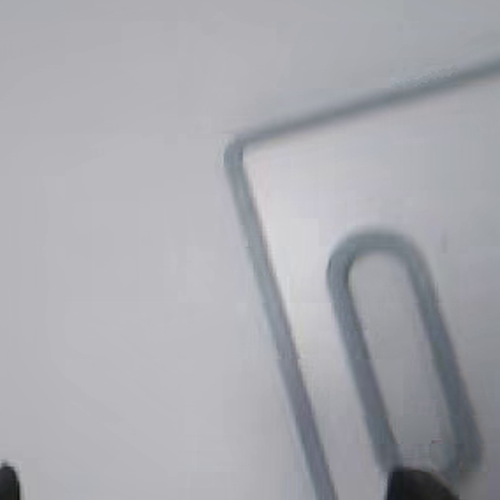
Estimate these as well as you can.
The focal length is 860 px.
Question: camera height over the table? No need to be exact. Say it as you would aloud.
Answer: thirty-seven centimetres

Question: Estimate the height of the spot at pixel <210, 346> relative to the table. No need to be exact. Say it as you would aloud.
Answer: zero centimetres

